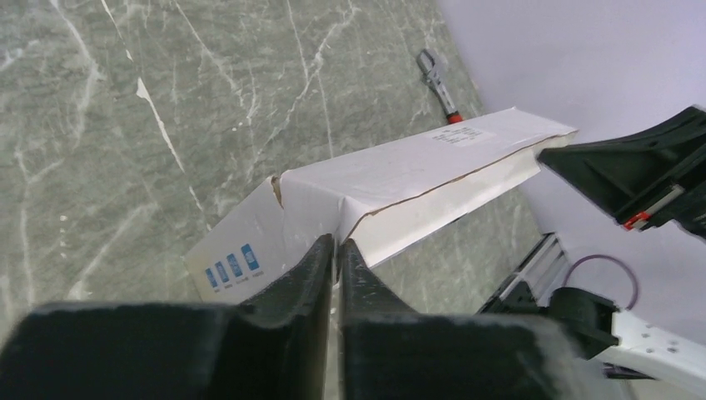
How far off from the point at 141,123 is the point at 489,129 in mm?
311

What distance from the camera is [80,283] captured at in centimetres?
27.8

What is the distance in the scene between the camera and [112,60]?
1.096 ft

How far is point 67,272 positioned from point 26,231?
42mm

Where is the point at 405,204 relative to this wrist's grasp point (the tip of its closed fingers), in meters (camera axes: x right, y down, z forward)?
(0.032, -0.016, 0.024)

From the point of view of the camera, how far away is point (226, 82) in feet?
1.306

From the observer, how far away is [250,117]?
405mm

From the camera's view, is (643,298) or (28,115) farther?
(643,298)

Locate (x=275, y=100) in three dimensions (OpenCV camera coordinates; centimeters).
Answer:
(-9.2, -12.2, 43.1)

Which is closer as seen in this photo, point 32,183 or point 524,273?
point 32,183

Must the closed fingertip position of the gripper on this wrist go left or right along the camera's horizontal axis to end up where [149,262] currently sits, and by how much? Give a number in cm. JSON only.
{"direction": "left", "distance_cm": 17.0}

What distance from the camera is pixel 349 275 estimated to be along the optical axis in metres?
0.099

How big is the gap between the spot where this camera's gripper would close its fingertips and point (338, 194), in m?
0.024

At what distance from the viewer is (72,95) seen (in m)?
0.307

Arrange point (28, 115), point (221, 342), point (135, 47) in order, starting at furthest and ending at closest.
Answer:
point (135, 47)
point (28, 115)
point (221, 342)

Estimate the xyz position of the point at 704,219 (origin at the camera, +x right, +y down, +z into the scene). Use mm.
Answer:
(288, 14, 290)

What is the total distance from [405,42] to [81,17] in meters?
0.468

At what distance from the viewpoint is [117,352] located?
3.2cm

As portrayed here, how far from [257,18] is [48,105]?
0.251 m

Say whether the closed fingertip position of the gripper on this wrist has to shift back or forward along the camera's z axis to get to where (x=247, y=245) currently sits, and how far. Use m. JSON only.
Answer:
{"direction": "forward", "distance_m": 0.079}

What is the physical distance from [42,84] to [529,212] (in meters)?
0.764

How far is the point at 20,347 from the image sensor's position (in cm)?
3.3

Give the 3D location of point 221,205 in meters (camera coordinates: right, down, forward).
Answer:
(-0.130, 0.003, 0.360)

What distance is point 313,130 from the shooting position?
0.453 metres

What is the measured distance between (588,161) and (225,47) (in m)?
0.392

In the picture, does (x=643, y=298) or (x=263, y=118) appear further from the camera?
(x=643, y=298)

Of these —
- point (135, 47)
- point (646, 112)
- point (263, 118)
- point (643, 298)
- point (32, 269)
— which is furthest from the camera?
point (643, 298)
